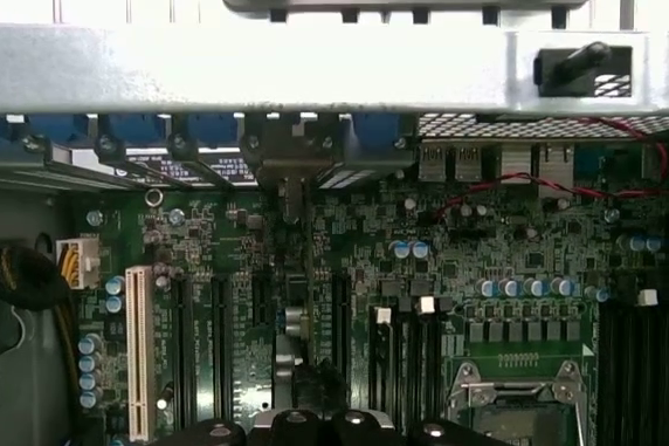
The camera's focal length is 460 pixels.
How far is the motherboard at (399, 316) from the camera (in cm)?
24.2
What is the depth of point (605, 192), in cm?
23.8
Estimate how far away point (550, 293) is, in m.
0.242
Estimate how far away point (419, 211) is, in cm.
23.8
